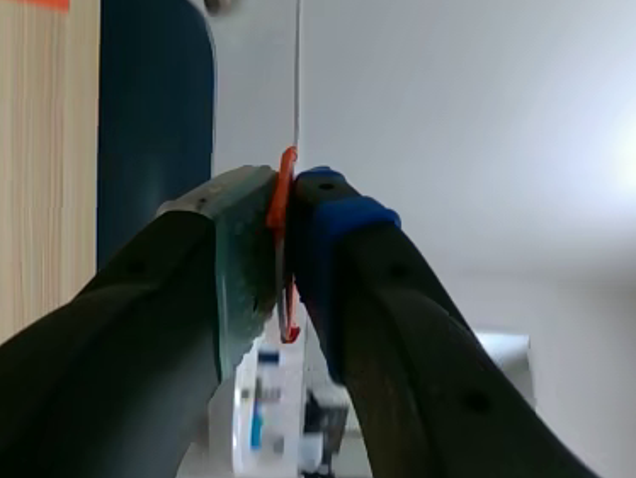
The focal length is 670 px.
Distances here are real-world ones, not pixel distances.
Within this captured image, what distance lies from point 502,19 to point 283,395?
182.6cm

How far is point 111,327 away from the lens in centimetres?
7.8

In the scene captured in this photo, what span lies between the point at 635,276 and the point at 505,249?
22.97 inches

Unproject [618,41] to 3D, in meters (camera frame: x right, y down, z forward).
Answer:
(0.653, -0.428, 1.382)

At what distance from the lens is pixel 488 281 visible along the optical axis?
2.851m

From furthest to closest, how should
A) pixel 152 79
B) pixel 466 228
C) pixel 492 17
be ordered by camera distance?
pixel 466 228, pixel 492 17, pixel 152 79

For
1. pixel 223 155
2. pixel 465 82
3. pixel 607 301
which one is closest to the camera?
pixel 465 82

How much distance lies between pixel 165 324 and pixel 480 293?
2853mm

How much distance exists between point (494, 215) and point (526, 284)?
68.3cm

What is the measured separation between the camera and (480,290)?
2847 millimetres

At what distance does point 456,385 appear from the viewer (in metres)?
0.070

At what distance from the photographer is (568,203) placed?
2124mm

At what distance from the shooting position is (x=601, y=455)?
2.600m

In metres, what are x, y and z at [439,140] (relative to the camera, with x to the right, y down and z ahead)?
(0.344, -0.279, 1.859)

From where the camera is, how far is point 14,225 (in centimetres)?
39.2

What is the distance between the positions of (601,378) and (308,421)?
1223 mm

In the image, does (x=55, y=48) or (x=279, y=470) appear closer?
(x=55, y=48)

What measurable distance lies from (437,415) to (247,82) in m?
1.687

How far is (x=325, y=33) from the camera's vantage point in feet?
4.811

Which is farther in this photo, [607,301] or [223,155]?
[607,301]

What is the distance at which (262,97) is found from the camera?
1756 mm

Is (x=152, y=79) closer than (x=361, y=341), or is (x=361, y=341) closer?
(x=361, y=341)

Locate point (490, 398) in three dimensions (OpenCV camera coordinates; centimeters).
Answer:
(1.8, 1.6, 6.8)
